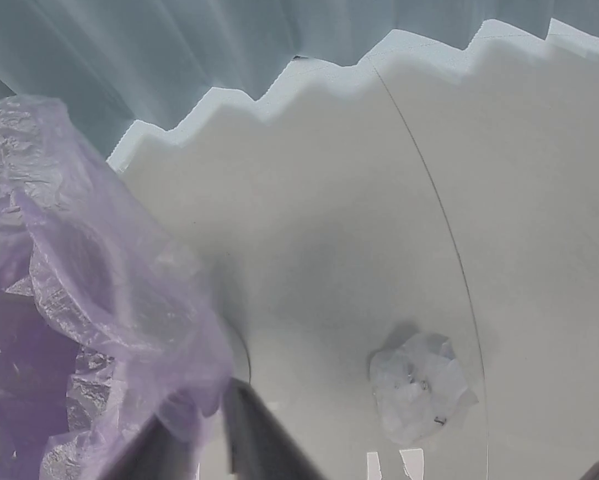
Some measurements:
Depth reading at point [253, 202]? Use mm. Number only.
432
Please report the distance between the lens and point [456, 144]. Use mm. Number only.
404
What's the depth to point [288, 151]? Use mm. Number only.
461
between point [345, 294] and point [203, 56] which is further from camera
point [203, 56]
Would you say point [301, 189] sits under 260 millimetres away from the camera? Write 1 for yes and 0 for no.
0
